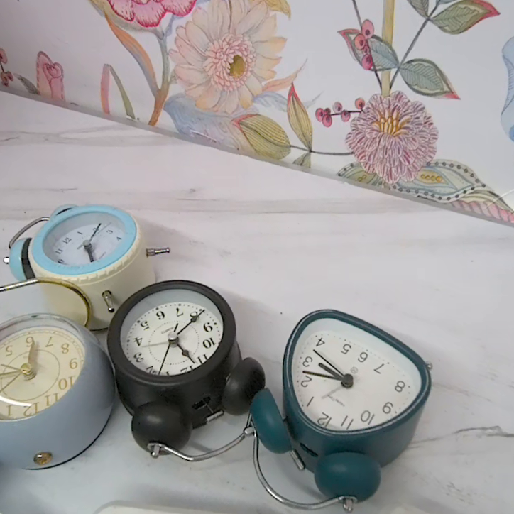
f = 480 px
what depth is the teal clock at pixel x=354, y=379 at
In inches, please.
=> approximately 10.8 inches
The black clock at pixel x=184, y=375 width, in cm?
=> approximately 8.0 centimeters
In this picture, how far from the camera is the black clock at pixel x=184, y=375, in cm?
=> approximately 28.3 centimeters
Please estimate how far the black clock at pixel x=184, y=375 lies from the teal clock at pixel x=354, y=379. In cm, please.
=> approximately 10.0 centimeters
